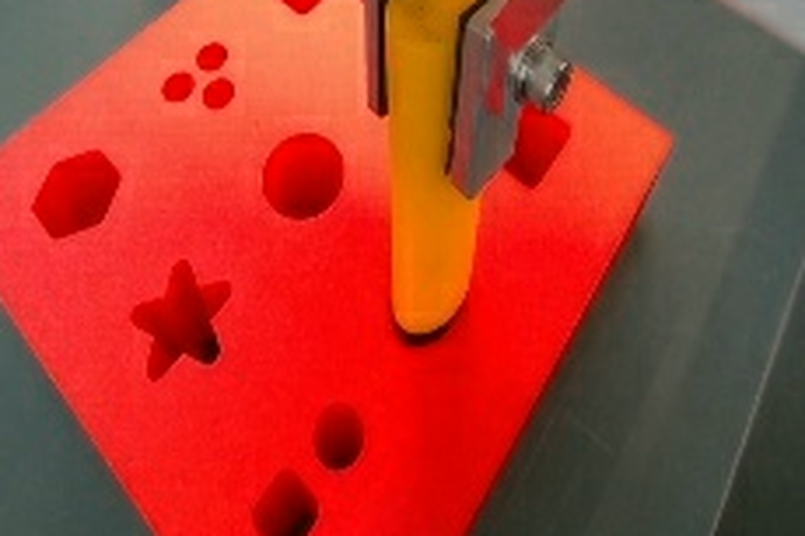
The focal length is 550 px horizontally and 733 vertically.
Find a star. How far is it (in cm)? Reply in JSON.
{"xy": [183, 317], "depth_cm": 22.1}
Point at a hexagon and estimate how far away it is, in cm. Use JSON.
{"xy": [78, 197], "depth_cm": 24.8}
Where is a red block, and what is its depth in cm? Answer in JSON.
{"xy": [491, 485], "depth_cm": 18.7}
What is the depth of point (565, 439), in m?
0.237
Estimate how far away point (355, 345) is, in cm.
20.1
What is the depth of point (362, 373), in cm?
19.7
